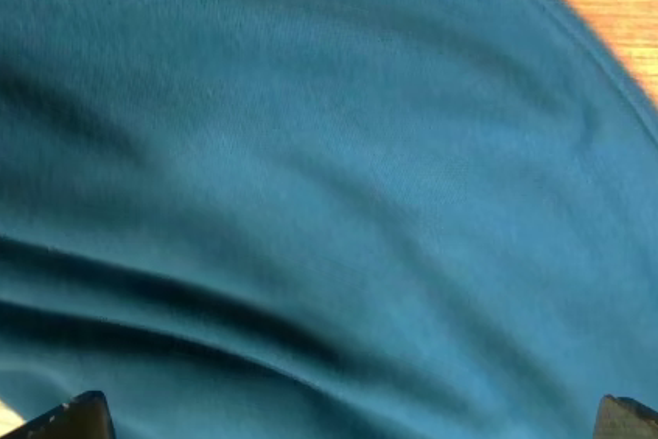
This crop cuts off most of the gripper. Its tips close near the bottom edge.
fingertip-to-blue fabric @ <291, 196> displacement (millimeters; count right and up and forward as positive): (-27, 6, 103)
